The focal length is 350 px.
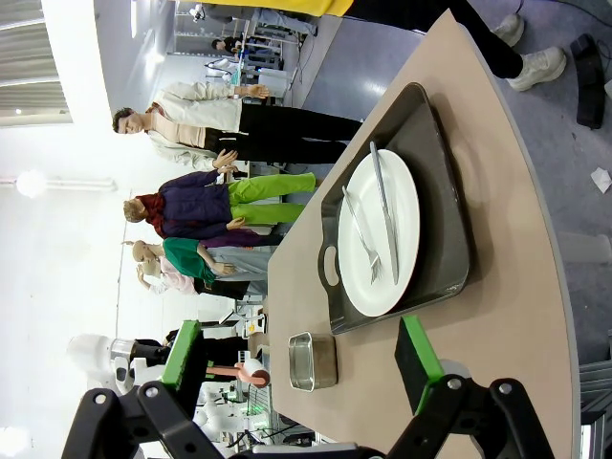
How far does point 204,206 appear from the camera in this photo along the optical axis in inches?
103.28

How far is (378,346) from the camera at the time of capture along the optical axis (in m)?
0.538

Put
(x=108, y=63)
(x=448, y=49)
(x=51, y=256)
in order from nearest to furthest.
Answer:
(x=448, y=49) → (x=108, y=63) → (x=51, y=256)

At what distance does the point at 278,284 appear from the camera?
1.222 m

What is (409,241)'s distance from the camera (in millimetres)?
446

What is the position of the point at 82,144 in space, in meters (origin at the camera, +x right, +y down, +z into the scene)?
(-3.466, -1.407, 4.469)

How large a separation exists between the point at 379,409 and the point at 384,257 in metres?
0.249

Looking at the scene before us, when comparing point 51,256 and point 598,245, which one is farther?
point 51,256

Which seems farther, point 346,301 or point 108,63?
point 108,63

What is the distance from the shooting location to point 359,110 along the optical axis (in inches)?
93.50

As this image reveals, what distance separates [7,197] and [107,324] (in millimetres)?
2588

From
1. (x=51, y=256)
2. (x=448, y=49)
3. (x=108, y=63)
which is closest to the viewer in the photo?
(x=448, y=49)

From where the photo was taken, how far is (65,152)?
4.341 metres

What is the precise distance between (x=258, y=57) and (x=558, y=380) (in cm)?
497.3

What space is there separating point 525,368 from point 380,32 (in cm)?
239.2

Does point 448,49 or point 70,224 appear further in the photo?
point 70,224

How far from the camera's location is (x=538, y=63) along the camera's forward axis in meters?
0.911

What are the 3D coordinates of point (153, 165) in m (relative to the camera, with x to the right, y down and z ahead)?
(-2.328, -1.062, 4.861)

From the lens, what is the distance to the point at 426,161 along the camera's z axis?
43.8 cm

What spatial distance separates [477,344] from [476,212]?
0.476 ft

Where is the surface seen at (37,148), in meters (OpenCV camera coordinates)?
(-4.223, -1.367, 4.163)

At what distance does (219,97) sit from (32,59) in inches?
137.66

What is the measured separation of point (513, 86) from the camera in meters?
1.069
